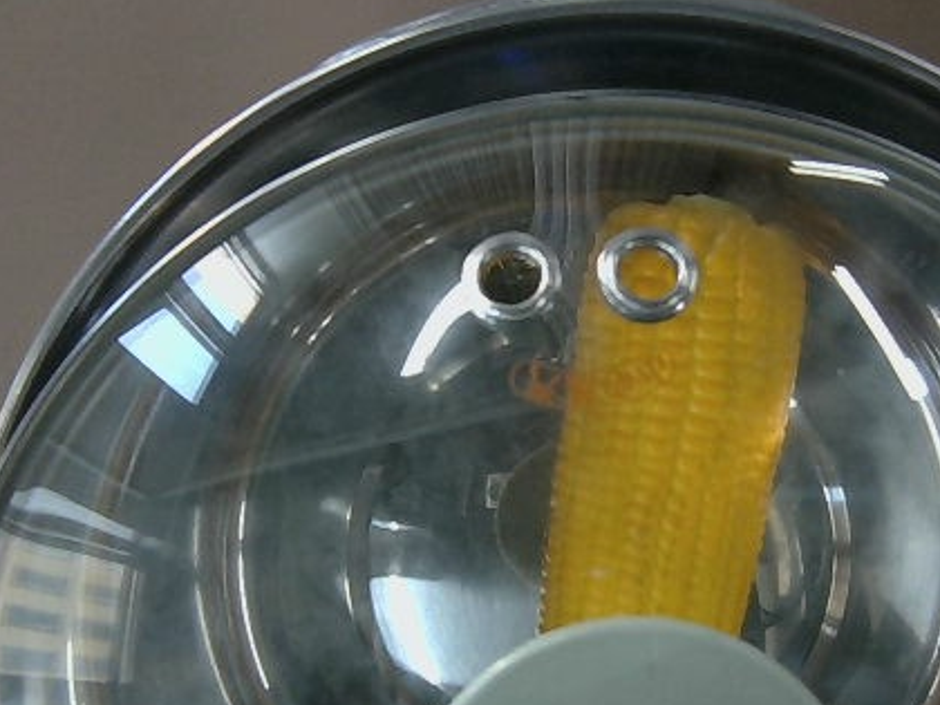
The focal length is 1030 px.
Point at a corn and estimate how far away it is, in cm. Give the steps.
Position in the image: (677, 406)
Edge pixels: (567, 402), (783, 437)
Size in pixels = sqrt((783 - 567)^2 + (437 - 402)^2) = 219 px
Physical size: about 4.9 cm
Depth = focal length * physical size / size in pixels = 1030 * 4.9 / 219 = 23.0 cm
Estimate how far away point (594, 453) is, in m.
0.226
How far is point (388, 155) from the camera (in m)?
0.179
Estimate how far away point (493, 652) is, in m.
0.287
